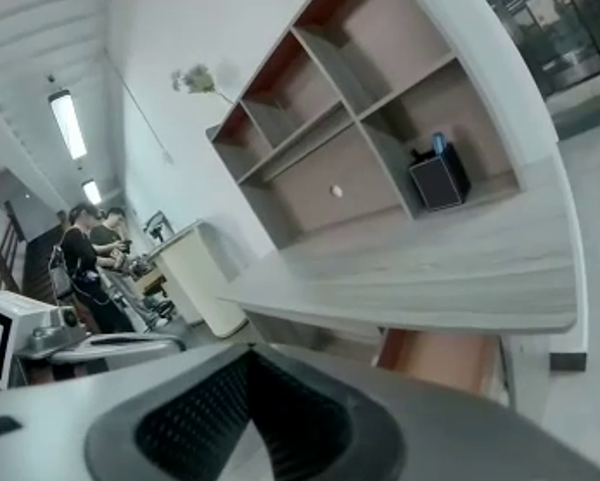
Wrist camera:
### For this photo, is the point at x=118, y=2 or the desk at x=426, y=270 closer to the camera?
The desk at x=426, y=270.

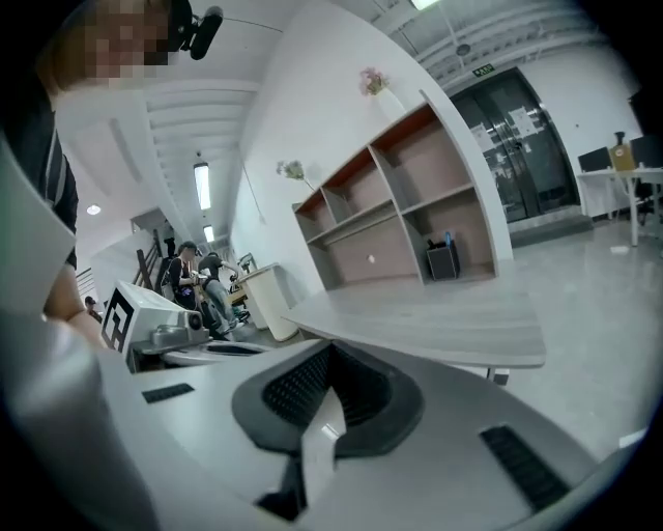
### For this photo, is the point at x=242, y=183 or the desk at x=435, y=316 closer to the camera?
The desk at x=435, y=316.

